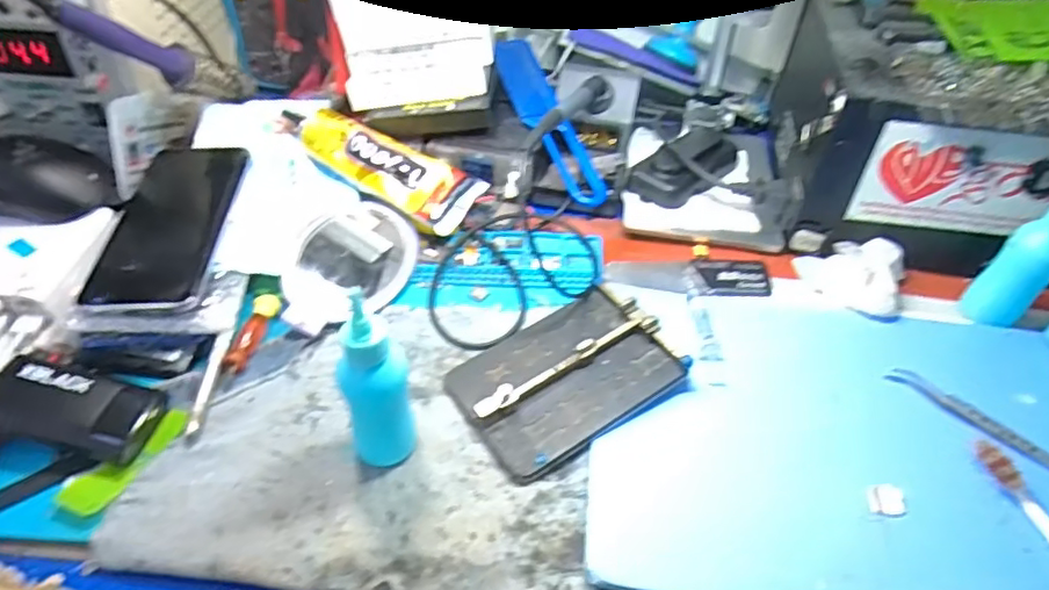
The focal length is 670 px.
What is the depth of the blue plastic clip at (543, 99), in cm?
54.8
